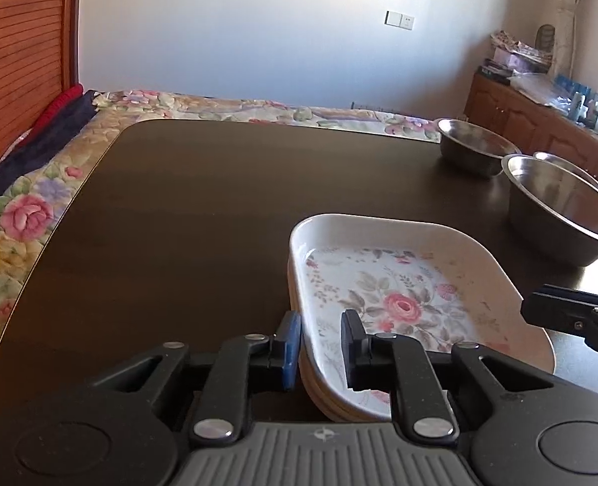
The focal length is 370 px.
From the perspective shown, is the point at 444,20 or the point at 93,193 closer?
the point at 93,193

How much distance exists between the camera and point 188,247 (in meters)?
0.262

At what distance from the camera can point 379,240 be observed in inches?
9.41

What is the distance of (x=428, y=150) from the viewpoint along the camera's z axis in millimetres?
487

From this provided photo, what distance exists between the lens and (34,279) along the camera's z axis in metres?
0.211

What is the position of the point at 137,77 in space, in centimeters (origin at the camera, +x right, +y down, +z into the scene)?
(-95.9, -95.0, 187.2)

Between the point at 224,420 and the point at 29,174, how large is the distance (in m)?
0.823

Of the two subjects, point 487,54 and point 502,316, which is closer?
point 502,316

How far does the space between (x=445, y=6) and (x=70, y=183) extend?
2149 millimetres

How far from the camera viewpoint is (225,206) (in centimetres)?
30.8

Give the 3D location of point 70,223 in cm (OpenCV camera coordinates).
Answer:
(-18.8, -1.5, 26.3)

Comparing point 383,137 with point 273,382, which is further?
point 383,137

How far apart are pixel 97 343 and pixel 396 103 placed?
2.278m

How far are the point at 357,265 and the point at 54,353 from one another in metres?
0.192

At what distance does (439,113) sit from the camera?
7.205 ft

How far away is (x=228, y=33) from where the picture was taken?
179.8 centimetres

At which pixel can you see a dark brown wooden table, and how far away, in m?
[173,211], 0.294 m

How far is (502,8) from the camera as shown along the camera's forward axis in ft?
5.744
